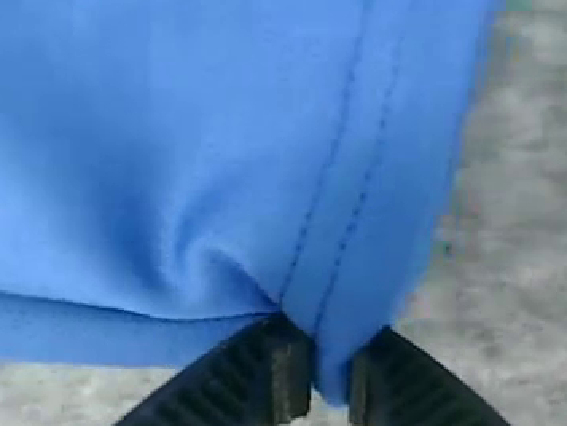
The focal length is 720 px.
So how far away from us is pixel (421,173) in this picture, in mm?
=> Depth: 109 mm.
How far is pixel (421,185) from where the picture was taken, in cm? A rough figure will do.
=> Around 11 cm.
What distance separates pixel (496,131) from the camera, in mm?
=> 112 mm from the camera.
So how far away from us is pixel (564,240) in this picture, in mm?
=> Around 118 mm.
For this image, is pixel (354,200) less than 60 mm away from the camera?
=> No.
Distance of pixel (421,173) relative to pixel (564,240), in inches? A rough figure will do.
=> ~1 in
